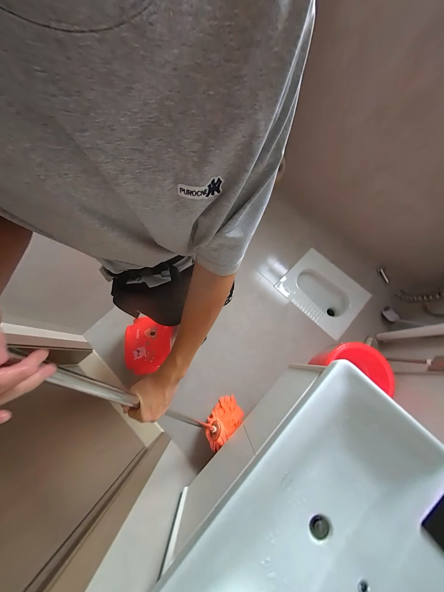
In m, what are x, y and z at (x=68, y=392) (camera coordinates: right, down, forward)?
(-0.756, 0.478, 1.056)

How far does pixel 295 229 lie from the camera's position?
1.743m

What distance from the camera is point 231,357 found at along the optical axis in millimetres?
1465

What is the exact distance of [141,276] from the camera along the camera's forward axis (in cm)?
50.5

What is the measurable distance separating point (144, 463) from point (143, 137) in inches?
47.11

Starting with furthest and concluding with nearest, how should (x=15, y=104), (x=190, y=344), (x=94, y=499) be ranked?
(x=94, y=499) > (x=190, y=344) > (x=15, y=104)

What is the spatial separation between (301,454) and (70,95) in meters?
0.909

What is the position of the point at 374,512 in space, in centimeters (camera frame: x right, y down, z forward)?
(41.8, 59.4, 58.6)

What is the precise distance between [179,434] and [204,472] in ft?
1.374

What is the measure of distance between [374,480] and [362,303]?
125.0 centimetres

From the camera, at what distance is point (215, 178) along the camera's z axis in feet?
0.777

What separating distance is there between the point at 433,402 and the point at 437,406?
2.0cm

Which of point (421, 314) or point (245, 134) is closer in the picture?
point (245, 134)

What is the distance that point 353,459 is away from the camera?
619 millimetres

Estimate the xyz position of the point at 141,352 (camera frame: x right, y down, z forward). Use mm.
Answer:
(-455, 320, 1207)

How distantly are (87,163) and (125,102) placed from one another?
0.227 ft

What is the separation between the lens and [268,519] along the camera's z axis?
655 millimetres

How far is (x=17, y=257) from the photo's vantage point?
32.9 cm

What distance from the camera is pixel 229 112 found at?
0.626 feet

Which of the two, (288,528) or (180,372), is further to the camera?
(288,528)

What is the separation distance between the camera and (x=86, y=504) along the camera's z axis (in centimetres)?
89.1

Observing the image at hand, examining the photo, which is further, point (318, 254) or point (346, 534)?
point (318, 254)

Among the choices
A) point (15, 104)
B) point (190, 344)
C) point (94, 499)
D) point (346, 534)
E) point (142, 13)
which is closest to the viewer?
point (142, 13)
